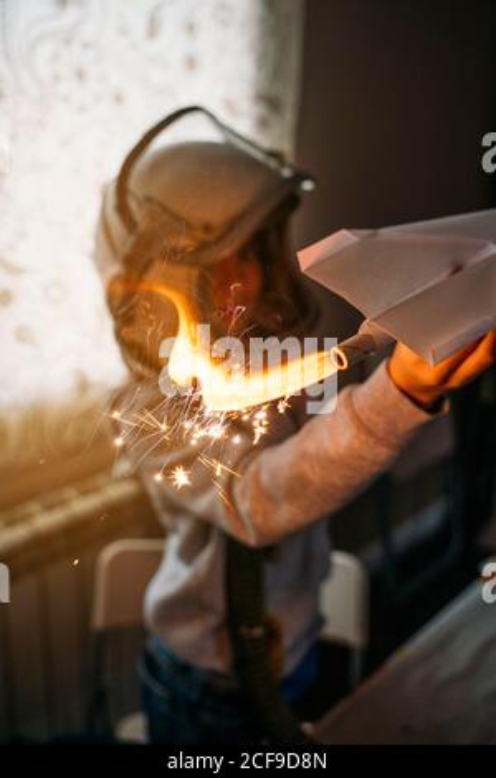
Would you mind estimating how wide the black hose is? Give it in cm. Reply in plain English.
About 5 cm across.

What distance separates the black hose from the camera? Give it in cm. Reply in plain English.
146 cm, roughly.

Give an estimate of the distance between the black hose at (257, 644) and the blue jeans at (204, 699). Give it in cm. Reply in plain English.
It comes to 16 cm.

